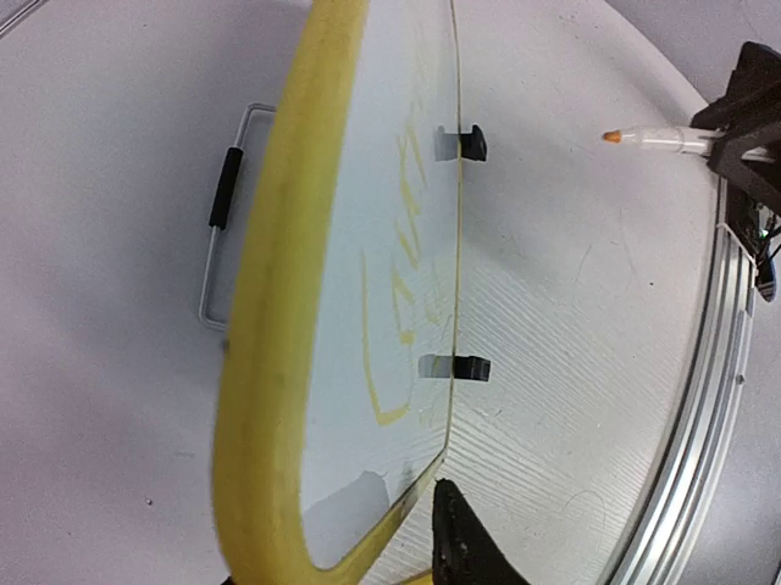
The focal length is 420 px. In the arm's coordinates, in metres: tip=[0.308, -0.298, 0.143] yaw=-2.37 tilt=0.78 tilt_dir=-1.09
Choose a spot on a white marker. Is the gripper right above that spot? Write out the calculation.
White marker: pixel (679, 139)
Going straight down, the gripper lands at: (315, 445)
Gap right in the picture ≈ 0.098 m
Gap up in the picture ≈ 0.103 m
Picture right, in the arm's axes = (cos(yaw), sin(yaw)) = (cos(-2.37), sin(-2.37)) = (-0.717, -0.697)
Picture up, in the arm's axes = (-sin(yaw), cos(yaw)) = (0.697, -0.717)
Move = gap right × picture right + gap up × picture up = 0.098 × (-0.717, -0.697) + 0.103 × (0.697, -0.717) = (0.002, -0.142) m
Goal = tip + move = (0.308, -0.298) + (0.002, -0.142) = (0.310, -0.440) m
Length of the move = √(0.002² + (-0.142)²) = 0.142 m
Lined up (within 0.02 m)? 0.142 ≥ 0.02, so no
